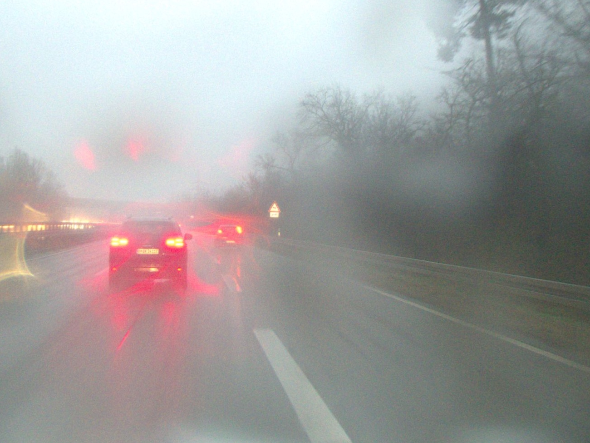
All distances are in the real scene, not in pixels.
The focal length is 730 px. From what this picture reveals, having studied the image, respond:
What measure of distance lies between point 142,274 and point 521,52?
53.2ft

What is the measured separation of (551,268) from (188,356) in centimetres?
2355

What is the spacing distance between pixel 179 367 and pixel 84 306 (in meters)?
8.57

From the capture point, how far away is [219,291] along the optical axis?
1603 centimetres

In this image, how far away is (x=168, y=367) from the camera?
8002 mm

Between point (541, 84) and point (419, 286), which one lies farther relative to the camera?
point (541, 84)

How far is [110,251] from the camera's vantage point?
51.2 feet

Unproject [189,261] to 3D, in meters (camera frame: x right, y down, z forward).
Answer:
(-2.31, 0.83, 15.87)

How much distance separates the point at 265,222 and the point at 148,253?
34919 mm

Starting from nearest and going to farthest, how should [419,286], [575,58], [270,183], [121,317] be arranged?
[121,317], [419,286], [575,58], [270,183]

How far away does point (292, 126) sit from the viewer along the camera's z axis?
1982 inches

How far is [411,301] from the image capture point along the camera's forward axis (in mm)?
15242

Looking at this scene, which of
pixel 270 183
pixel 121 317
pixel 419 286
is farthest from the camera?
pixel 270 183

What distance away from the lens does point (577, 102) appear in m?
27.6

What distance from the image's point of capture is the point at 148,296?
15.6 metres

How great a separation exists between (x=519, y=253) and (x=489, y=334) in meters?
20.7

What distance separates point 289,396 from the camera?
679 centimetres

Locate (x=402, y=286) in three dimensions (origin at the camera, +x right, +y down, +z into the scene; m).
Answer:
(2.73, 1.58, 18.89)

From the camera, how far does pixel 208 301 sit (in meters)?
15.9

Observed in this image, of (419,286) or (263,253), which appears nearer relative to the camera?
(419,286)

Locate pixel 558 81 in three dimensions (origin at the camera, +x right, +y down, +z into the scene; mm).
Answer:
(9200, -4692, 26258)

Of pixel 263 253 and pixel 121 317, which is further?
pixel 263 253

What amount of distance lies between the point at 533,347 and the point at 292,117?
41271 millimetres
